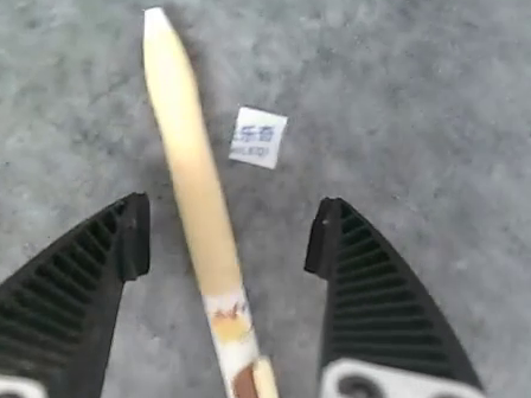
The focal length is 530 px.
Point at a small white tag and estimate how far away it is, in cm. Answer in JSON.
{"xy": [260, 129], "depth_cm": 13.3}
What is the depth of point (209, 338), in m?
0.14
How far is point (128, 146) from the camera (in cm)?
12.9
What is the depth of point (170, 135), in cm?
12.2
